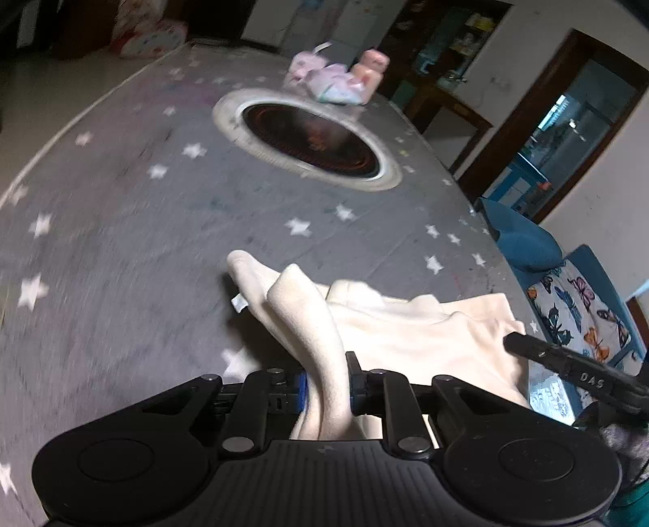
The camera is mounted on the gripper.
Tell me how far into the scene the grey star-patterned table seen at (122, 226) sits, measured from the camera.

7.7 in.

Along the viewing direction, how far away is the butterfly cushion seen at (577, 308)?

44.0 in.

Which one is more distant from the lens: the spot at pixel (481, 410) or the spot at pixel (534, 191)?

The spot at pixel (534, 191).

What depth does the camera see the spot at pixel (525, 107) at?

66.8 in.

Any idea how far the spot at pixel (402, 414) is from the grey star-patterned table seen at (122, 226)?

9.2 in.

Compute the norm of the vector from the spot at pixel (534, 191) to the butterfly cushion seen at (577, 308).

94.7 in.

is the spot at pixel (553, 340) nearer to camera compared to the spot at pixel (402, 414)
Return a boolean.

False

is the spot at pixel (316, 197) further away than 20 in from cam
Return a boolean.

False

